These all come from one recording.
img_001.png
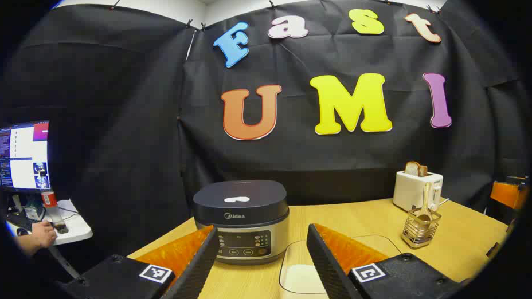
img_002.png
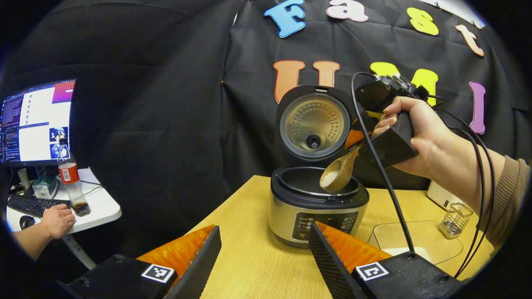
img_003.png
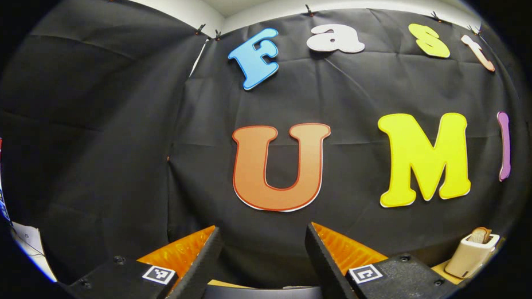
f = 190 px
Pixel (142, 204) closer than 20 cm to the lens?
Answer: No.
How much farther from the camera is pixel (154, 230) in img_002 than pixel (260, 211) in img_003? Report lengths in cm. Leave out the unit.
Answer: 21.8
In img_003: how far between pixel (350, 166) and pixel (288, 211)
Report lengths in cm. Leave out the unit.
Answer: 21.9
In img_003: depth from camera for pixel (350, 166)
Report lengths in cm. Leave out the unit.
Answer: 44.5
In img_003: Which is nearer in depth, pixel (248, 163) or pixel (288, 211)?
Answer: pixel (288, 211)
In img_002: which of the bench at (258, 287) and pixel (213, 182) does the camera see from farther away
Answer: pixel (213, 182)
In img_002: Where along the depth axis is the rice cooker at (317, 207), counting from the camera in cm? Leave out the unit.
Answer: 29.6
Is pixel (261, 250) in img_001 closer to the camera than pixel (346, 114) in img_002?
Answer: Yes.
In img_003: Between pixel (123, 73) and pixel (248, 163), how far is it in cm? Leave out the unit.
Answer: 65.9
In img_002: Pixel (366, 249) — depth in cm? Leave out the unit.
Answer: 8.8
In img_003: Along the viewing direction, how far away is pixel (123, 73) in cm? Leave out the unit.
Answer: 49.5
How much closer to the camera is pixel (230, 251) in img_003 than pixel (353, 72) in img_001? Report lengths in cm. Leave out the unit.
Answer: 15.9
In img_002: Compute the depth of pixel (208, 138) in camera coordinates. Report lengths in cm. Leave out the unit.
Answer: 88.0
